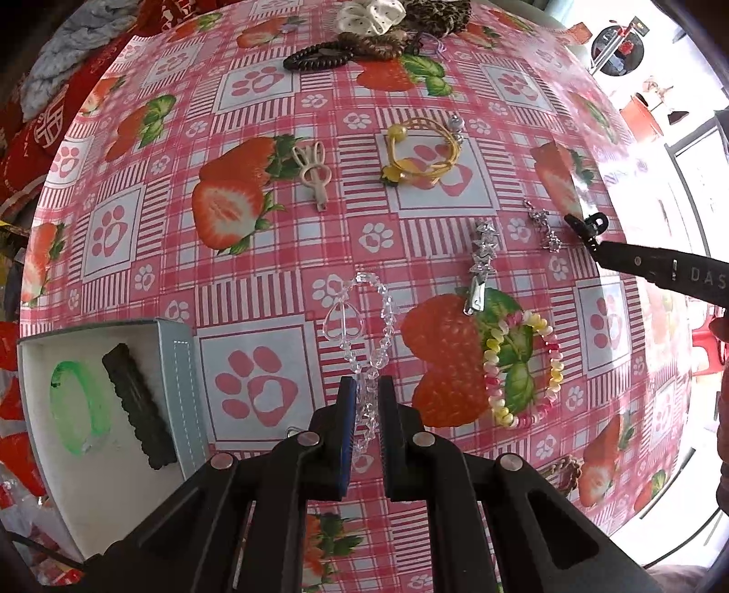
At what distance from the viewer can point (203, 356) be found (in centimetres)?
14.2

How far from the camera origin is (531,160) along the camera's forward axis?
17.5 cm

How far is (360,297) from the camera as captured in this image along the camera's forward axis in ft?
0.500

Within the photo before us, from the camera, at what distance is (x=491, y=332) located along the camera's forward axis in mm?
151

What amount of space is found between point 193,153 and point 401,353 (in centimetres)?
20.6

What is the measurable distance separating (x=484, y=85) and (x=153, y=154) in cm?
30.1

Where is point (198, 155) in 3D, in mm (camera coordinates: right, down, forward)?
(-125, -115, 156)

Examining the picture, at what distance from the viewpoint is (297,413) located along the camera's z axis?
0.142 metres

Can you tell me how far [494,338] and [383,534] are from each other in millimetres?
141

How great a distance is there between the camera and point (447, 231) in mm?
161

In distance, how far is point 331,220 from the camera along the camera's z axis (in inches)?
6.15

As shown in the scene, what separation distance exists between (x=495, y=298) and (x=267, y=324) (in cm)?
13.3

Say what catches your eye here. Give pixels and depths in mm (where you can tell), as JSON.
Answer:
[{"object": "long black hair clip", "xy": [138, 405], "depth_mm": 124}, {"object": "cream bunny-shaped hair clip", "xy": [315, 175], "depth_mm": 159}, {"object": "silver star-studded hair clip", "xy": [481, 260], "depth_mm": 151}, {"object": "heart-shaped charm", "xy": [356, 317], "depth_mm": 151}, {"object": "pink checked strawberry-and-paw-print tablecloth", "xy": [255, 292], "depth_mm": 148}, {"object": "pastel multicoloured bead bracelet", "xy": [520, 370]}]

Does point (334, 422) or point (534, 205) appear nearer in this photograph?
point (334, 422)

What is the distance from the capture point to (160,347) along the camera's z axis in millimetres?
106

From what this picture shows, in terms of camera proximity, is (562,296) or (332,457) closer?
(332,457)

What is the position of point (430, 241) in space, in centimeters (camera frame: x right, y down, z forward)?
(3.7, -4.1, 15.9)
